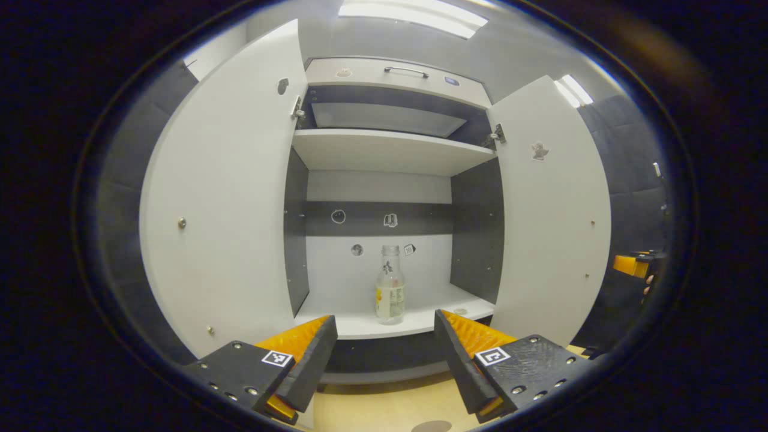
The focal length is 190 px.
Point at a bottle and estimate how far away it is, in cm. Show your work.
Pixel: (390, 285)
Edges: (375, 285), (404, 284)
Apparent size = √((404 − 375)² + (285 − 284)²) = 29 px
Real size ≈ 6.1 cm
Distance from the camera = focal length × real size / apparent size = 190 × 6.1 / 29 = 40.0 cm
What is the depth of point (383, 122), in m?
0.559
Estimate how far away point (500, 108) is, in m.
0.341
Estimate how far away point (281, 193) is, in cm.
29.7
